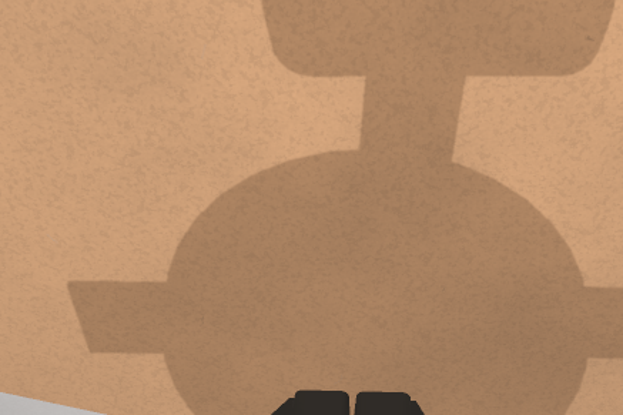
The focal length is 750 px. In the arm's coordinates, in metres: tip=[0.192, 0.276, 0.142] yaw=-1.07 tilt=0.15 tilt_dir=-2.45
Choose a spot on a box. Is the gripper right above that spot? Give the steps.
Box: at (425, 156)
Where the gripper would land: (373, 160)
Gap right in the picture ≈ 0.010 m
Gap up in the picture ≈ 0.001 m
Picture right, in the arm's axes = (cos(yaw), sin(yaw)) = (cos(-1.07), sin(-1.07)) = (0.480, -0.877)
Picture up, in the arm's axes = (-sin(yaw), cos(yaw)) = (0.877, 0.480)
Move = gap right · picture right + gap up · picture up = 0.010 · (0.480, -0.877) + 0.001 · (0.877, 0.480) = (0.006, -0.008) m
Target = tip + move = (0.192, 0.276) + (0.006, -0.008) = (0.198, 0.268) m
Length of the move = √(0.006² + (-0.008)²) = 0.010 m
Lined up (within 0.02 m)? 0.010 < 0.02, so yes
